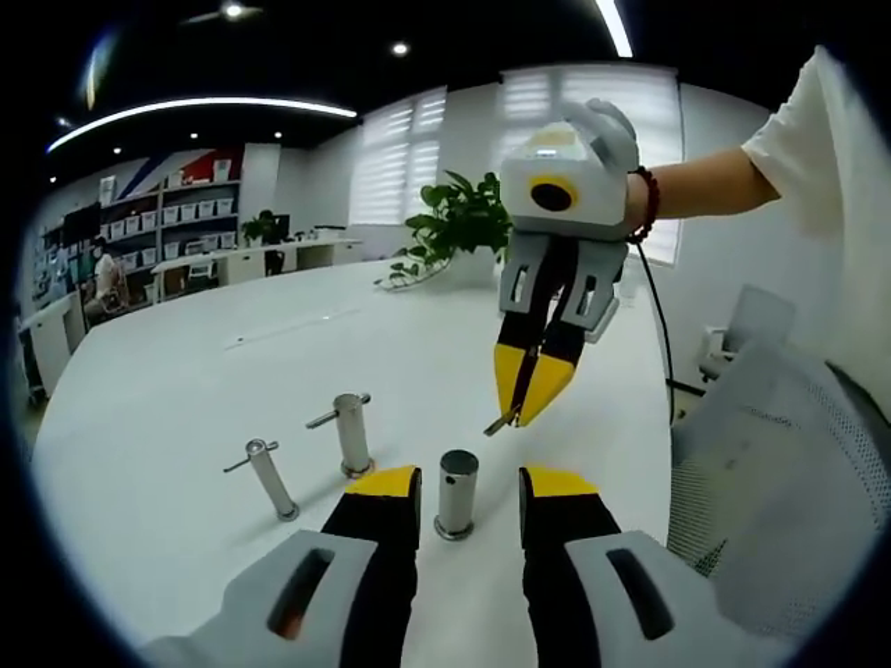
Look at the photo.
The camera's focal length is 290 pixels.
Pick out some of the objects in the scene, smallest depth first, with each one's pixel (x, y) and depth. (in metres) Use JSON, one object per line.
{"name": "metal cylinder", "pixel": [259, 457], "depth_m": 0.122}
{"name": "metal cylinder", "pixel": [458, 468], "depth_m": 0.135}
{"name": "metal cylinder", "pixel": [357, 461], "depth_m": 0.189}
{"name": "green potted plant", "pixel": [464, 230], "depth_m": 0.775}
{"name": "white storage box", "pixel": [227, 240], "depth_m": 3.415}

